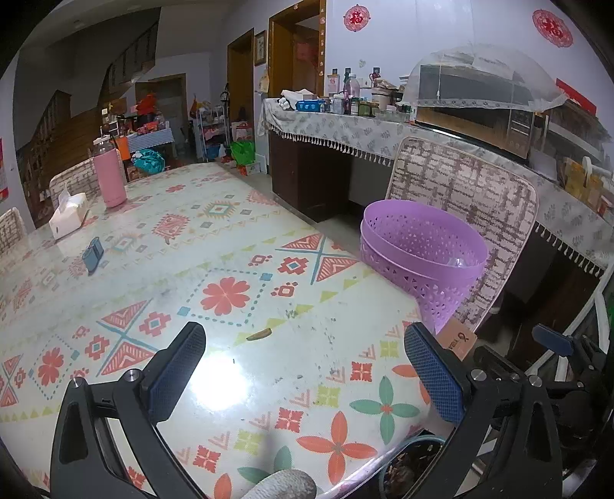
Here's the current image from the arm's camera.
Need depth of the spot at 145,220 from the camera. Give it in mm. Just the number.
379

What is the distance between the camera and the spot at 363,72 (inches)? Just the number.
52.7

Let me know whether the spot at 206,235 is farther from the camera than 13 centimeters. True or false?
True

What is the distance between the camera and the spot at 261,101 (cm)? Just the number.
249.6

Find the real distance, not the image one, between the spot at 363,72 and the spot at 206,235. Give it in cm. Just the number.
177.7

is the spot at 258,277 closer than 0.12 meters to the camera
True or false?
False

